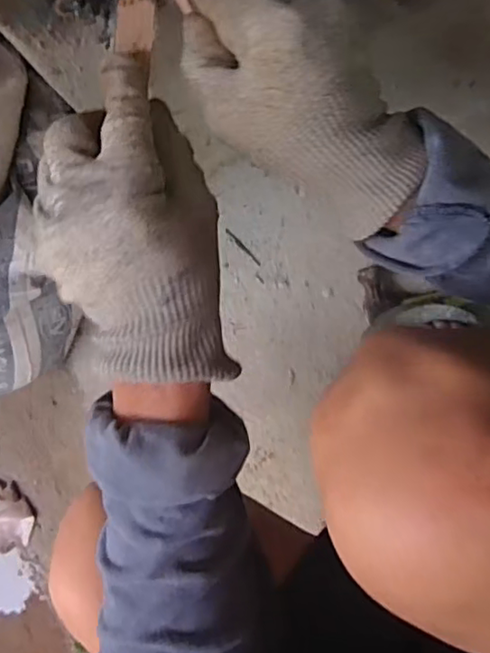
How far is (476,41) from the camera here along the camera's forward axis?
0.61m

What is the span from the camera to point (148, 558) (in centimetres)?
31.5

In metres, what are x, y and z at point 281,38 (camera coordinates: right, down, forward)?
(0.016, -0.124, 0.243)

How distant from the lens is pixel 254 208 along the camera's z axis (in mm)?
646

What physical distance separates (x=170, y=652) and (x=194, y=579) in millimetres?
37

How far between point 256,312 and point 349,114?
403 millimetres

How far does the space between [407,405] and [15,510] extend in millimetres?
676

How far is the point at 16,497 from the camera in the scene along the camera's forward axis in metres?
0.77

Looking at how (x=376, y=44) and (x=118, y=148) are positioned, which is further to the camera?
(x=376, y=44)

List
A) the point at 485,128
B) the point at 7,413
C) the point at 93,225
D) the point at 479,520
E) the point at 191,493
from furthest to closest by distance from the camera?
1. the point at 7,413
2. the point at 485,128
3. the point at 191,493
4. the point at 93,225
5. the point at 479,520

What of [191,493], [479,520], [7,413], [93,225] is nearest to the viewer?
[479,520]

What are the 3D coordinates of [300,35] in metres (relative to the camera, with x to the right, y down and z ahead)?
(0.024, -0.125, 0.243)

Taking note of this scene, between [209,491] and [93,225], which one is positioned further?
[209,491]

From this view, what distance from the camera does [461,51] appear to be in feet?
2.04

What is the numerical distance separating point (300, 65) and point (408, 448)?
16.1 centimetres

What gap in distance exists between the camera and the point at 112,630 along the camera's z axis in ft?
1.08

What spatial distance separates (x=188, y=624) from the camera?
1.051 feet

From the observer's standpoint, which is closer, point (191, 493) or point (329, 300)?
point (191, 493)

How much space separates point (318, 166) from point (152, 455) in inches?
6.22

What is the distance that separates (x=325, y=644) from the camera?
1.243 feet

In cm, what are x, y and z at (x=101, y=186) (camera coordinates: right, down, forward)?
(-6.3, -6.2, 25.5)

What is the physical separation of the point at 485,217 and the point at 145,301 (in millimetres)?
163

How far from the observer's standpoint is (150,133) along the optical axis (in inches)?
10.90
